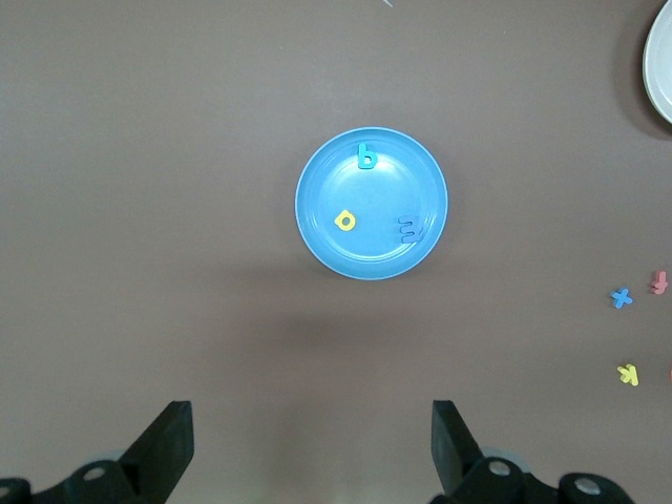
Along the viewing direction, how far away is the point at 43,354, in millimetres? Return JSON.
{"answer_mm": 590}
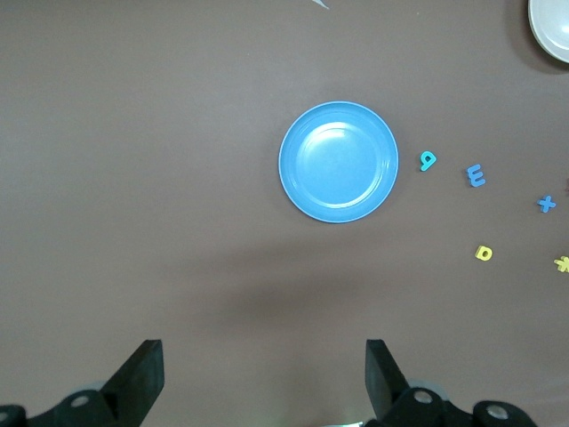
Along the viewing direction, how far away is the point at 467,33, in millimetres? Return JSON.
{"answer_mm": 559}
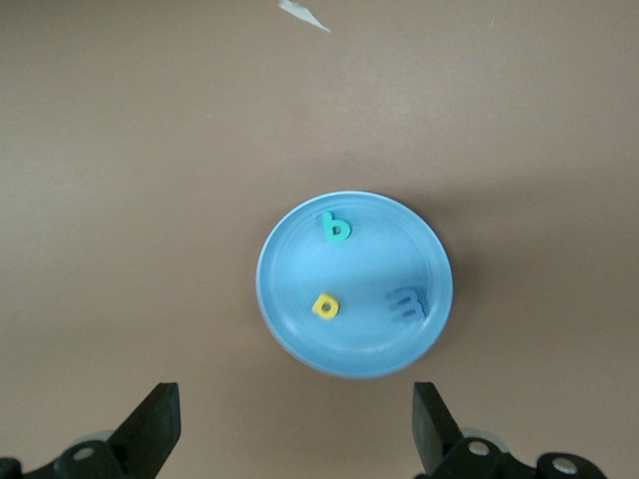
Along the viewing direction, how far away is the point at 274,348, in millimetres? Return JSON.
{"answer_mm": 456}
